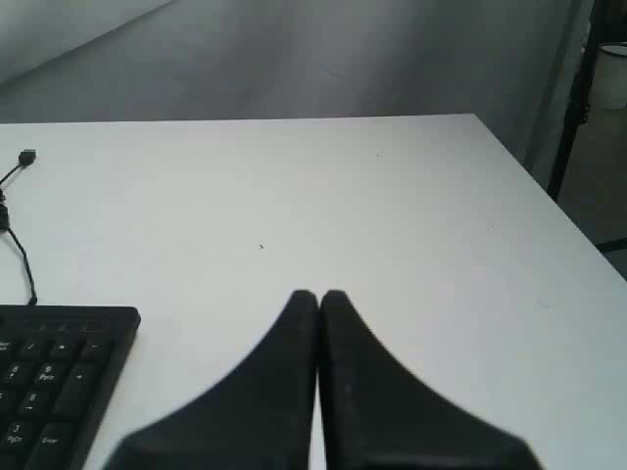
**Question:** Depth-wise, the point at column 254, row 355 or the point at column 518, row 80: which comes first? Tell me briefly.
**Answer:** The point at column 254, row 355, I think.

**Question:** distance camera the point at column 401, row 178
Report lengths in inches. Tell me briefly.
**Answer:** I'd estimate 20in.

**Question:** What's the distance from my viewpoint to the point at column 214, row 181, in inches? Tell me briefly.
**Answer:** About 20in.

